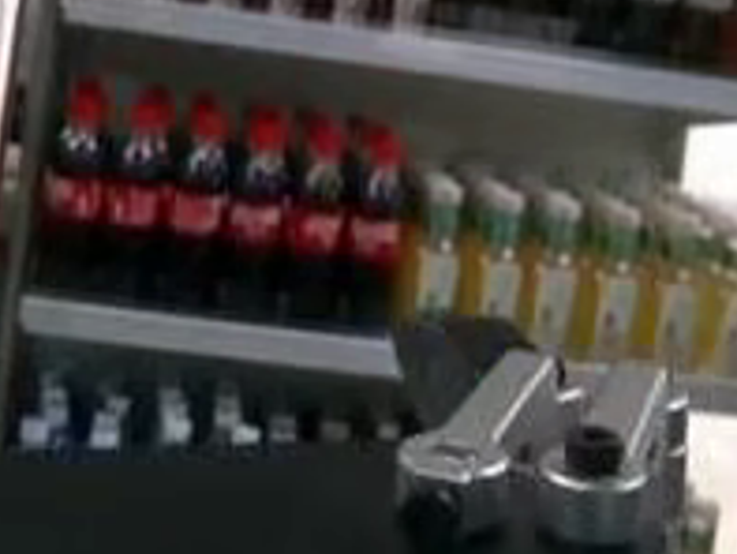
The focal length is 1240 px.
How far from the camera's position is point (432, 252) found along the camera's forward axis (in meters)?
1.485

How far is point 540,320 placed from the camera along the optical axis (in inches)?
59.98

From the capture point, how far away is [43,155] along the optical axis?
135.7cm

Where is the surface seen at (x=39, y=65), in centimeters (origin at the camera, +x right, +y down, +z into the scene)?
(-36.2, -23.1, 131.4)

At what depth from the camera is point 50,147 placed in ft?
4.516

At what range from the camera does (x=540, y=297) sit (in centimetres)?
151.9

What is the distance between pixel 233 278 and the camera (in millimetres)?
1475

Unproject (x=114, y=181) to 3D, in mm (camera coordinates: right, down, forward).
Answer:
(-298, -111, 1419)

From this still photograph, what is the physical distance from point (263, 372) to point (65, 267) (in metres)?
0.362

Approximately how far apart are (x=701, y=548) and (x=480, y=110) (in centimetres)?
63.9

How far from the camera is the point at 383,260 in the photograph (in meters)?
1.488

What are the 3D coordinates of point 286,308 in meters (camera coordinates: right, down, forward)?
(-0.102, 0.036, 1.482)

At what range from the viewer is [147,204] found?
143.0 centimetres

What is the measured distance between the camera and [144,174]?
1430 millimetres
